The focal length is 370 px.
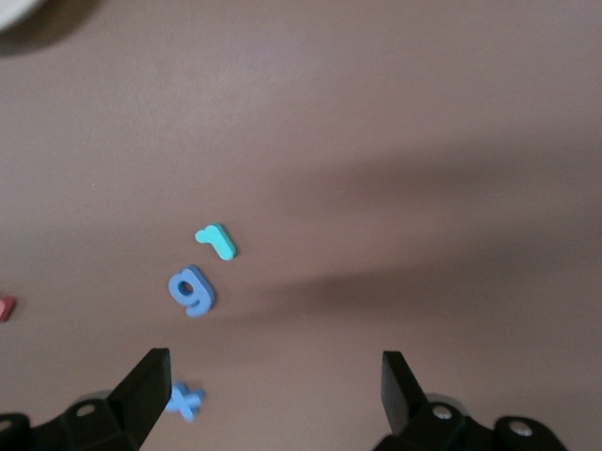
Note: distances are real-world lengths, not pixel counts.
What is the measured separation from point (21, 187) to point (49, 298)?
82mm

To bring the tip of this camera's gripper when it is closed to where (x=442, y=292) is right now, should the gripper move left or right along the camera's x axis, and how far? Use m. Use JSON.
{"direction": "right", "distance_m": 0.103}

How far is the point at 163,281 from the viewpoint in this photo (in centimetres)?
25.3

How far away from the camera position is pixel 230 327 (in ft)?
0.849

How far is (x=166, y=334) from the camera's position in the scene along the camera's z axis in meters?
0.264

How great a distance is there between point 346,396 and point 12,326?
257 mm

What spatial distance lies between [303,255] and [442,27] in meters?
0.156

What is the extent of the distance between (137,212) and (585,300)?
299mm

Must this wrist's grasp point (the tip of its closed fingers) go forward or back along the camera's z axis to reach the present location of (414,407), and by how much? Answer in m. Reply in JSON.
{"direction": "back", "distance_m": 0.051}

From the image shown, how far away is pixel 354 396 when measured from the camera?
0.874 ft

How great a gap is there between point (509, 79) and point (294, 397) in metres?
0.253

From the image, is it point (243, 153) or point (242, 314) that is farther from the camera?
point (242, 314)

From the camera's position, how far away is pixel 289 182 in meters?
0.229

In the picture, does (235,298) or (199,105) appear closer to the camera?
(199,105)

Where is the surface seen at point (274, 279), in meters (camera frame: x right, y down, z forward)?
(-0.020, 0.036, 0.247)

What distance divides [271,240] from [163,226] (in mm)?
73

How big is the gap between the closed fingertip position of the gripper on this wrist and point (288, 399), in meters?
0.128

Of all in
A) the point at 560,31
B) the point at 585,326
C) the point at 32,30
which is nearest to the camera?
the point at 560,31

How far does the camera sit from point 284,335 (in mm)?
257

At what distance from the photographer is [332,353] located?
25.8 cm

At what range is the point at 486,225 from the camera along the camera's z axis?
22.6cm

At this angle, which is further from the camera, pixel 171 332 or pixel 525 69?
pixel 171 332

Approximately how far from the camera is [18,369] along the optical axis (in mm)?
284

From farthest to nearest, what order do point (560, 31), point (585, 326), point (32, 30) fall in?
1. point (585, 326)
2. point (32, 30)
3. point (560, 31)

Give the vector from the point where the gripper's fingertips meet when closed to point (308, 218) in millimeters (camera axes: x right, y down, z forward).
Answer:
(14, -65, 70)

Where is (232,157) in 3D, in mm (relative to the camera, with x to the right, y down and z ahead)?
(-44, -44, 227)

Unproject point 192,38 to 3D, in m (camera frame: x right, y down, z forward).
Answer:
(-0.065, -0.110, 0.211)
